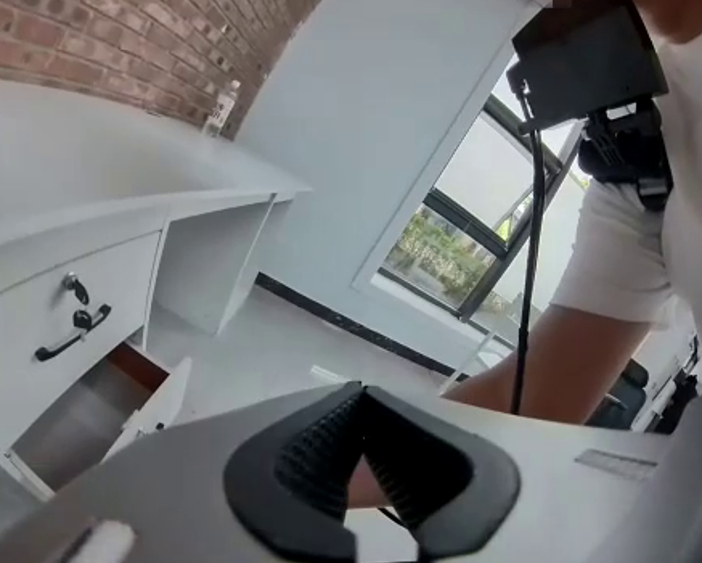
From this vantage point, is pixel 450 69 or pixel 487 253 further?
pixel 487 253

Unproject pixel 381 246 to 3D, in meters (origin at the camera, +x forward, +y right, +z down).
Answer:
(1.478, 0.188, -0.214)

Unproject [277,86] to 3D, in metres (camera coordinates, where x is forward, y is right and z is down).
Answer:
(1.148, -0.443, -1.129)

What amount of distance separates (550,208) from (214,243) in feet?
7.77

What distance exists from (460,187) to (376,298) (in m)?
1.03

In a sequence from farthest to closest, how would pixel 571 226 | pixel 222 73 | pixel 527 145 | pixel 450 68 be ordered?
1. pixel 571 226
2. pixel 527 145
3. pixel 450 68
4. pixel 222 73

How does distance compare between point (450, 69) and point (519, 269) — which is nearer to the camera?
point (450, 69)

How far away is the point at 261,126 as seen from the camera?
4.028 feet

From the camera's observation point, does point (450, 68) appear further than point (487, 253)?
No

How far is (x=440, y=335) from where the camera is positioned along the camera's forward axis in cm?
168.1

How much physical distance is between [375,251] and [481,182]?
1.02m

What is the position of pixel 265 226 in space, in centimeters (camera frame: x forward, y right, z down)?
(109.3, -40.1, -25.8)

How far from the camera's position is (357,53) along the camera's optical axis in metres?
1.09

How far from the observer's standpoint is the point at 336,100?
1.19m

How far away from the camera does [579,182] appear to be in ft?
5.05

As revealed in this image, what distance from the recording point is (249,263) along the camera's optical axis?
1081mm

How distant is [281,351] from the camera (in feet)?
3.91

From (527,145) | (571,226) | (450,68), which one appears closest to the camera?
(450,68)

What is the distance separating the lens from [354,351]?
1.49 m

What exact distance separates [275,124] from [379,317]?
4.522 ft

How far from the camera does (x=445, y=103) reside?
119.2 cm

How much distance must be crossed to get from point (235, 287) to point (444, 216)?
1.46m

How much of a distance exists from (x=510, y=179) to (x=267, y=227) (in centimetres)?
180.6
